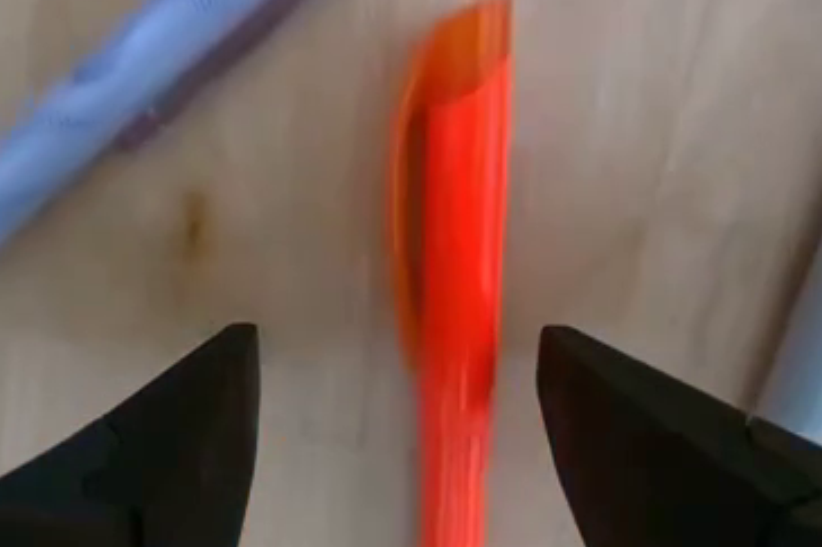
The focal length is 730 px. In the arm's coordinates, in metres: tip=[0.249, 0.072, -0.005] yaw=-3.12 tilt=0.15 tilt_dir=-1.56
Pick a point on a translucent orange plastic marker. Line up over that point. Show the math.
Translucent orange plastic marker: pixel (456, 273)
Going straight down, the gripper lands at: (391, 338)
Offset right in the picture ~ 0.008 m
Offset up in the picture ~ 0.012 m
Picture right, in the arm's axes = (cos(yaw), sin(yaw)) = (cos(-3.12), sin(-3.12)) = (-1.000, -0.022)
Picture up, in the arm's axes = (-sin(yaw), cos(yaw)) = (0.022, -1.000)
Move = offset right * picture right + offset up * picture up = 0.008 * (-1.000, -0.022) + 0.012 * (0.022, -1.000) = (-0.008, -0.012) m
New position = tip + move = (0.249, 0.072) + (-0.008, -0.012) = (0.241, 0.060) m
Length of the move = sqrt((-0.008)**2 + (-0.012)**2) = 0.014 m
Lined up to begin with (within 0.02 m)? 0.014 < 0.02, so yes
